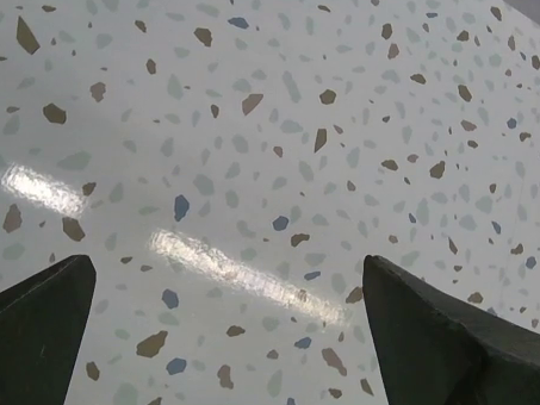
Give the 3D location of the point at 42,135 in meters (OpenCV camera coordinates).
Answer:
(-0.176, -0.052, 0.349)

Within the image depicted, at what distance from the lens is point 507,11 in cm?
56.6

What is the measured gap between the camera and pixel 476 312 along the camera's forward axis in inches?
3.88

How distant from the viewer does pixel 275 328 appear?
0.393 m

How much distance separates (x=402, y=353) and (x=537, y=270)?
0.474 meters

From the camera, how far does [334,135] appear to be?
0.446 metres

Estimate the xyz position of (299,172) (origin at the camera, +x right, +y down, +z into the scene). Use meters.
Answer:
(0.027, -0.028, 0.426)

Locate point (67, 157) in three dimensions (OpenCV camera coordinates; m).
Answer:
(-0.158, -0.035, 0.353)

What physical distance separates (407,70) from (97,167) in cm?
33.0

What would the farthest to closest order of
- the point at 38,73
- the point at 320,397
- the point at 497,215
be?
1. the point at 497,215
2. the point at 320,397
3. the point at 38,73

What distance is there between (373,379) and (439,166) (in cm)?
22.2

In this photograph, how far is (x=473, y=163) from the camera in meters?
0.504

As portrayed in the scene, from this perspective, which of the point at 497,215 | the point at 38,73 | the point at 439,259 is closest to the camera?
the point at 38,73

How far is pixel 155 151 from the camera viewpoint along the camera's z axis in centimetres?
38.0

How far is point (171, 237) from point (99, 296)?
0.229 ft

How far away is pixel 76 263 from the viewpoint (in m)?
0.133

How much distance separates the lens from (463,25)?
534mm

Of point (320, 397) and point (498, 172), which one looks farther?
point (498, 172)

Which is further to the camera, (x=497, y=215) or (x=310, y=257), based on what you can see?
(x=497, y=215)

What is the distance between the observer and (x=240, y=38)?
1.397 ft

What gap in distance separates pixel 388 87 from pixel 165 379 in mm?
347

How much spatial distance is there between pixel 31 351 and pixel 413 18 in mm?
514

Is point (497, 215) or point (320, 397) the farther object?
point (497, 215)
